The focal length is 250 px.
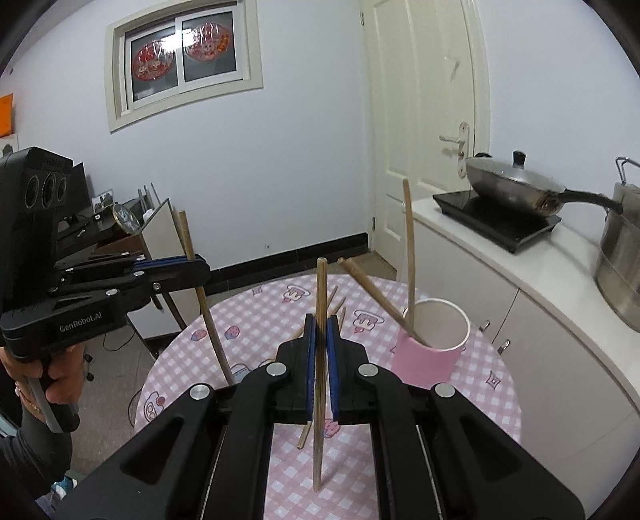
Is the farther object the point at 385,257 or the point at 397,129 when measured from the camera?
the point at 385,257

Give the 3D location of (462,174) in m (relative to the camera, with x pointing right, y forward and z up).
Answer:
(0.633, 0.915, 0.384)

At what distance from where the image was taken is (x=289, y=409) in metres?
0.064

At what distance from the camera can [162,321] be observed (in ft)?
3.576

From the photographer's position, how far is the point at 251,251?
1.729 m

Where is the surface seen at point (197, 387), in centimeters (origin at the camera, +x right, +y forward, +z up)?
(-4.0, 6.6, -4.1)

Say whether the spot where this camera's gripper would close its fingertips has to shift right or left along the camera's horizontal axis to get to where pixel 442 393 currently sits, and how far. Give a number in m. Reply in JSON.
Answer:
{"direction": "right", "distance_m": 0.038}

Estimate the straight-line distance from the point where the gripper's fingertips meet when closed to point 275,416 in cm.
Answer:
6.7

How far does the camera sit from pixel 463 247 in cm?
47.0

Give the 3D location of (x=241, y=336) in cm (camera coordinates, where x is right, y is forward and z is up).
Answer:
(-13.1, 38.9, -12.6)

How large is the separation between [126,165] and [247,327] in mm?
1502

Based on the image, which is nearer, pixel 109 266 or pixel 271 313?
pixel 109 266

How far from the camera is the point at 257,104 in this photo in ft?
4.127

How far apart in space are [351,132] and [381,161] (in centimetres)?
29.4

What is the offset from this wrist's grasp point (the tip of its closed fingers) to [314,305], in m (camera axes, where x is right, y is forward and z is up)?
(-0.010, 0.315, -0.045)

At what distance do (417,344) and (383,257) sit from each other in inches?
65.04

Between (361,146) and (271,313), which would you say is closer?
(271,313)

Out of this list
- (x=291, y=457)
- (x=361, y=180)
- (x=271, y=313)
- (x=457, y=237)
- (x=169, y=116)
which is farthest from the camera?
(x=361, y=180)

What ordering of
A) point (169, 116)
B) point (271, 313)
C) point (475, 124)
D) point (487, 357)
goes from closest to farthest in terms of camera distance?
point (487, 357) < point (271, 313) < point (475, 124) < point (169, 116)

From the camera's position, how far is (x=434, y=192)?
3.705 feet

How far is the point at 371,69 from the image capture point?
3.936 feet

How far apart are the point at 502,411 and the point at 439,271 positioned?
39.9 cm

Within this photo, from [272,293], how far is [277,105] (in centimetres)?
131.8

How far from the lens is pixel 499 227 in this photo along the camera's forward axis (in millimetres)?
427

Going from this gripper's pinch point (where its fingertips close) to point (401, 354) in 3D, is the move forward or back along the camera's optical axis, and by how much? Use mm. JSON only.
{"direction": "forward", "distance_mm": 127}

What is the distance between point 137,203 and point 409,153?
62.17 inches

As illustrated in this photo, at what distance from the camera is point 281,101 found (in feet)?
4.232
